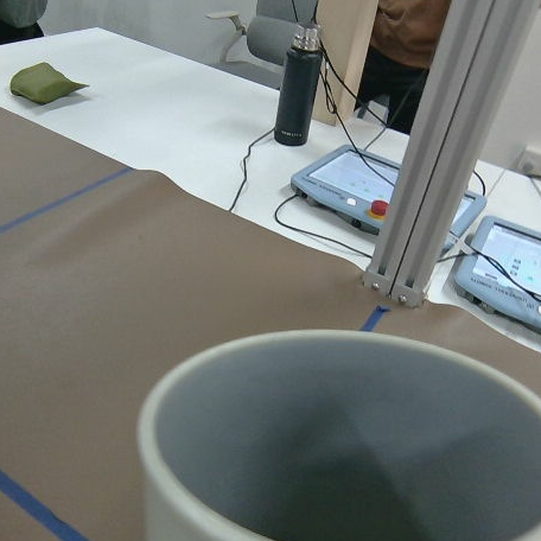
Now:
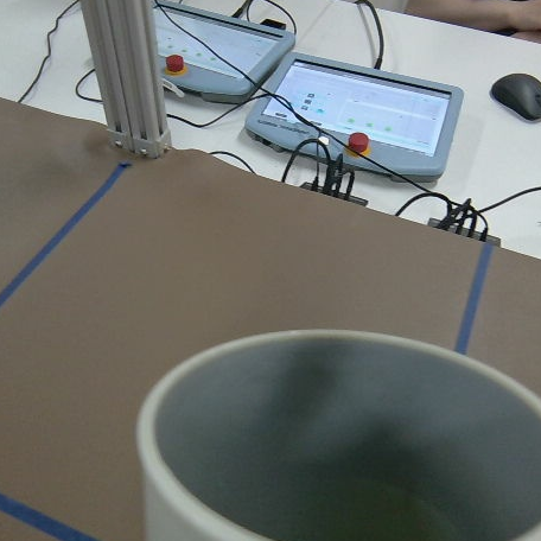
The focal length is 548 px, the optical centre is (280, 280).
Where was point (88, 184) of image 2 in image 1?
[348, 323]
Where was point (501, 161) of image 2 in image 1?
out of view
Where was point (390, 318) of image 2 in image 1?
out of view
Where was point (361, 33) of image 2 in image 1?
[540, 205]
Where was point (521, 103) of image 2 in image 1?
out of view
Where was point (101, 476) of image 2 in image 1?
out of view
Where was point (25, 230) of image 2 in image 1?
hidden
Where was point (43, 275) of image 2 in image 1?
hidden
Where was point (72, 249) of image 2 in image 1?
hidden
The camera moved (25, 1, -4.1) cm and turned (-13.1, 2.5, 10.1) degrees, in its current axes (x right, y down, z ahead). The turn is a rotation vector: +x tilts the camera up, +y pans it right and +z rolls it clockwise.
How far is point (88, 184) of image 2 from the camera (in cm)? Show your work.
Same point in image 1: (348, 323)
Lens distortion: small
Corrected for the turn = (348, 323) rotated by (13.1, -2.5, -10.1) degrees = (320, 187)
Disparity in x = 320 - 88 = 232 px
Pixels from centre = 320 - 280 = 40 px
Depth = (focal length · move right - pixels from centre · move ahead) / disparity = (548 · 25 - 40 · (-4.1)) / 232 = (13700 - (-164)) / 232 = 13864 / 232 = 59.8 cm
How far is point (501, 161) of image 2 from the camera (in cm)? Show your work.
Same point in image 1: out of view, so can't triangulate
Estimated depth ≈ 81.8 cm
